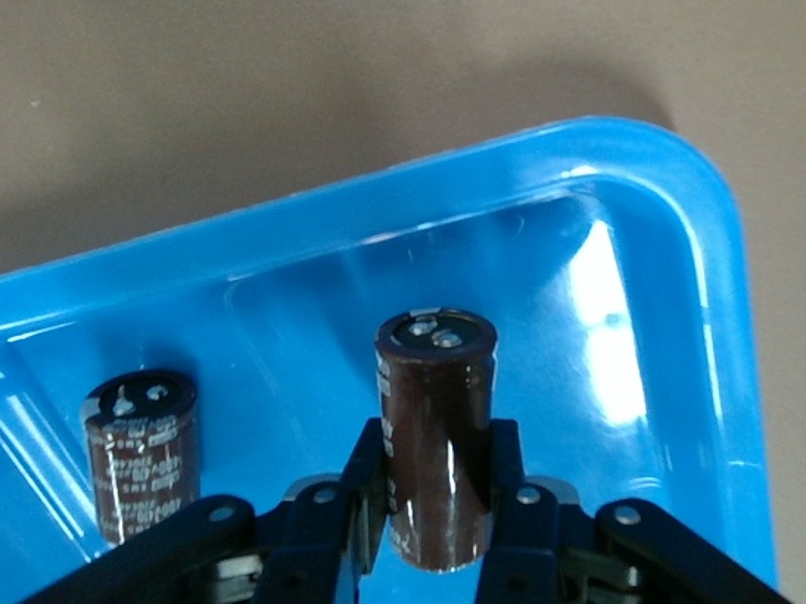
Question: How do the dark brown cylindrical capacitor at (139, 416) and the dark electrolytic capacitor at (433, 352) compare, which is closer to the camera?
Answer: dark electrolytic capacitor

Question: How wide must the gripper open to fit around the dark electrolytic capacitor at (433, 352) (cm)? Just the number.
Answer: 2.4

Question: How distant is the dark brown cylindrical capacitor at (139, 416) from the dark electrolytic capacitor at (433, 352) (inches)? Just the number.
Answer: 3.8

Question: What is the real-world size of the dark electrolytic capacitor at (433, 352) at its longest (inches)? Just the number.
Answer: 2.5

